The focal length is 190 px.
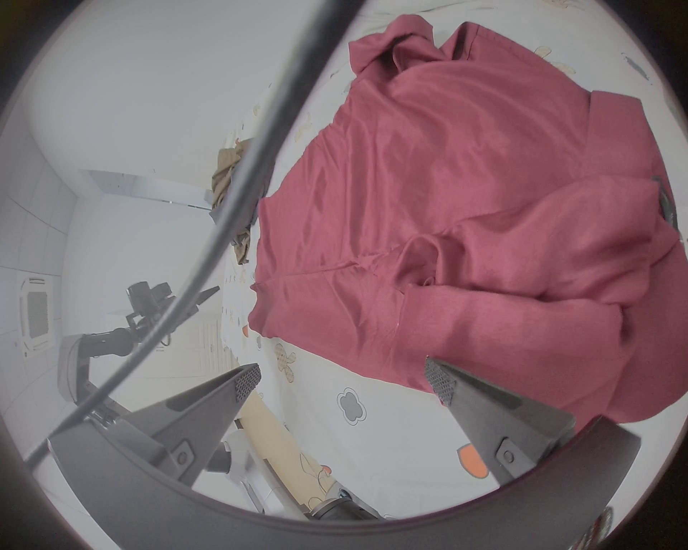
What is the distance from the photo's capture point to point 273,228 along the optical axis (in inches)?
16.18

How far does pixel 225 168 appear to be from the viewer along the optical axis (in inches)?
20.25

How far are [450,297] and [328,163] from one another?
0.252 metres

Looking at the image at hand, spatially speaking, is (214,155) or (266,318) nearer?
(266,318)

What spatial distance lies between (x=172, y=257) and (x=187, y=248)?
0.973 ft

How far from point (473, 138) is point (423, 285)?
12.7cm

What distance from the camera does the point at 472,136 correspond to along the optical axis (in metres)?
0.108

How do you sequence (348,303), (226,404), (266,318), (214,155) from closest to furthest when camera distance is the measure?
(226,404) → (348,303) → (266,318) → (214,155)

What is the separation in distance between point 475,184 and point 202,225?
12.895ft

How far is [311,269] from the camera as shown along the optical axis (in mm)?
268

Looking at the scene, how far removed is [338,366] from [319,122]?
17.75 inches

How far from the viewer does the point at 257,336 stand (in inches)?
17.98

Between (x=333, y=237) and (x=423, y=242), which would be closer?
(x=423, y=242)

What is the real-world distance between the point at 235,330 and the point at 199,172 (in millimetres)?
1770

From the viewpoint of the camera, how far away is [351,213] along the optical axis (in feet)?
0.694

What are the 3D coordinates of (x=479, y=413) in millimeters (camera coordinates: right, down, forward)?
(49, 49, 47)

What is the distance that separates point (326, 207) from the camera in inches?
10.07

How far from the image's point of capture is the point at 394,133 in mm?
161

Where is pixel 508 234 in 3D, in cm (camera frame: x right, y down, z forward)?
(8.6, -2.1, 7.6)

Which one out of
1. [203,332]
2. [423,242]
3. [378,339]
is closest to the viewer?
[423,242]

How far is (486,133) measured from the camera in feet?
0.323

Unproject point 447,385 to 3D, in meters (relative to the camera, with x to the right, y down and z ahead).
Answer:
(0.047, 0.050, 0.070)

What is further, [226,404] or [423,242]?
[423,242]
